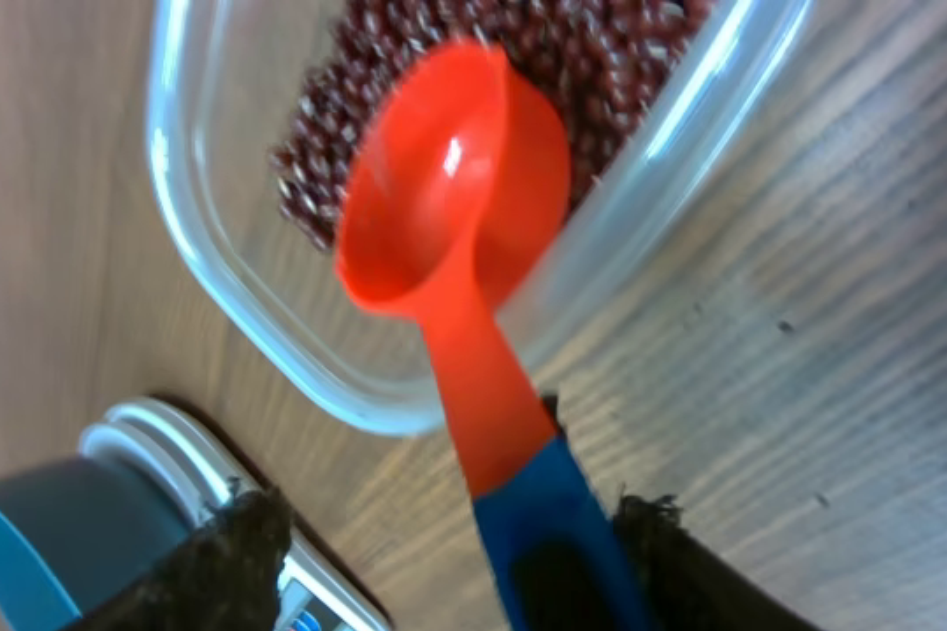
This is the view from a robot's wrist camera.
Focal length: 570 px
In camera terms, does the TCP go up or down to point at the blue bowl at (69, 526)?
down
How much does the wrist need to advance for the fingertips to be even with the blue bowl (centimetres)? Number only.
12.4
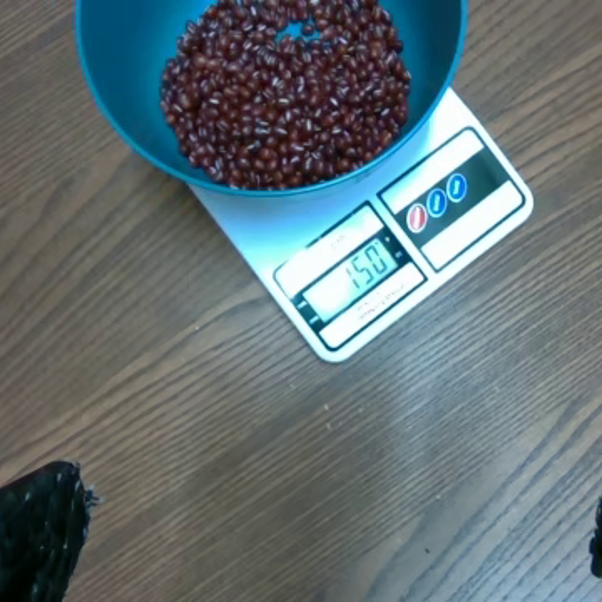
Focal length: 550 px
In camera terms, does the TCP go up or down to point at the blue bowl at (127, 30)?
up
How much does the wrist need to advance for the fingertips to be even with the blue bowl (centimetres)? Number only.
21.7
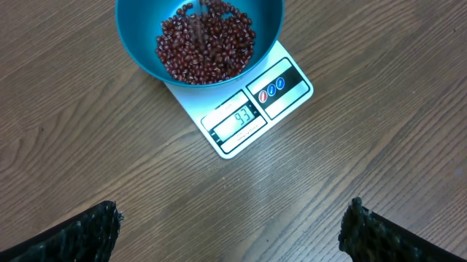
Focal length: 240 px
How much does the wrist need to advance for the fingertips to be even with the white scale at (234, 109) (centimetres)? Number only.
21.4
